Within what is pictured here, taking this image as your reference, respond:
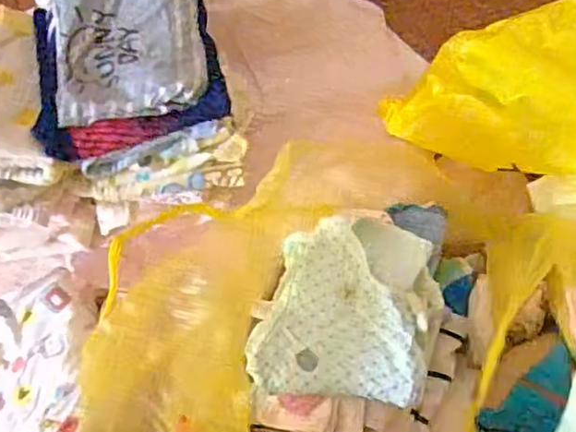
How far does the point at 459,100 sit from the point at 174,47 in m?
0.287

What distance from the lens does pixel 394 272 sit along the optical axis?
47.8 centimetres

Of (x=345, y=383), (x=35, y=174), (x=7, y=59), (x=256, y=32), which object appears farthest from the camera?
(x=256, y=32)

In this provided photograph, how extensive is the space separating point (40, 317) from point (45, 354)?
35 mm

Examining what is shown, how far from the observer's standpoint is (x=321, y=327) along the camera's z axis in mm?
475

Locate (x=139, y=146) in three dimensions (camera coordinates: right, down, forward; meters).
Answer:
(-0.129, -0.061, 0.540)

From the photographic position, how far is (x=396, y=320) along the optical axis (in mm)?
459

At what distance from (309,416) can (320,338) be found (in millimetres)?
73

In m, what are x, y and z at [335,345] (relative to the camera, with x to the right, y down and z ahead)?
(0.035, 0.096, 0.464)

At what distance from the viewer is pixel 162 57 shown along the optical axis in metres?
0.550

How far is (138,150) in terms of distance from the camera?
0.542 meters

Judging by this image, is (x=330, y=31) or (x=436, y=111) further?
(x=330, y=31)

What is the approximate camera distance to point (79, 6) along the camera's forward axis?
1.854 feet

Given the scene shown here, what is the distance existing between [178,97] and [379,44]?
0.354 metres

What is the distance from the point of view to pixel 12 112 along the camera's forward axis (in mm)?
528

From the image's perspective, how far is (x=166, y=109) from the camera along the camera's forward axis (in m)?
0.529

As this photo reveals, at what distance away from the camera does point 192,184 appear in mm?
574

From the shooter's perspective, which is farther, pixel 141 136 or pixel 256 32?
pixel 256 32

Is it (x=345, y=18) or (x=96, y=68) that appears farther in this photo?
(x=345, y=18)

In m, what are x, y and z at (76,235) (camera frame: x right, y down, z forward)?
(-0.212, 0.020, 0.623)

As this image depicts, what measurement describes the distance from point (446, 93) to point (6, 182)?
424 millimetres

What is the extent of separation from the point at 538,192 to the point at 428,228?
0.111 metres

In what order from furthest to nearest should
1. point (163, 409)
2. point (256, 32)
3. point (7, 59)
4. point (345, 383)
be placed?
point (256, 32)
point (7, 59)
point (345, 383)
point (163, 409)
